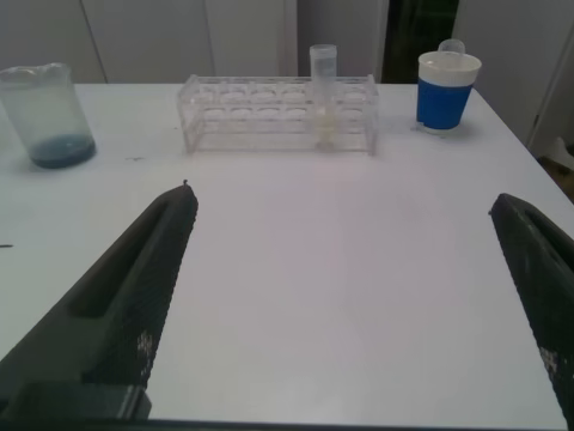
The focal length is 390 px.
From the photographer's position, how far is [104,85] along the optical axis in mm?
704

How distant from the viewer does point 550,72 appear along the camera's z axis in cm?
138.1

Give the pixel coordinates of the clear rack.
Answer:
(256, 113)

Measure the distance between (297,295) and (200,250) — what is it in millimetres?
104

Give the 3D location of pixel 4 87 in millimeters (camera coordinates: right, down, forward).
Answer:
(-298, -134, 427)

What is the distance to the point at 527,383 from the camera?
0.810 ft

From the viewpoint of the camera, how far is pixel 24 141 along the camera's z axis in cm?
47.0

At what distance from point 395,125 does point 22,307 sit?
473mm

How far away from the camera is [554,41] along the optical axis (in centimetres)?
133.0

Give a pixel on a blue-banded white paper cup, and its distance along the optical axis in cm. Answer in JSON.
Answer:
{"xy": [447, 90], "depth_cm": 47.6}

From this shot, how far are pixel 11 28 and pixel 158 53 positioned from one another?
17.56 inches

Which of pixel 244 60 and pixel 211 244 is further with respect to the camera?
pixel 244 60

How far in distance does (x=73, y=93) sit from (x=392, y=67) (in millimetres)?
2465

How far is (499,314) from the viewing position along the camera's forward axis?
0.947 ft

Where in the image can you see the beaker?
(42, 113)

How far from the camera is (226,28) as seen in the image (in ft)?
4.135

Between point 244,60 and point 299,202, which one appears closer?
point 299,202

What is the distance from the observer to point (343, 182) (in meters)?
0.435

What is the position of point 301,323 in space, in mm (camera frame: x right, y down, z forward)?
(12, 82, 295)

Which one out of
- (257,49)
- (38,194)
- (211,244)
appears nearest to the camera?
(211,244)
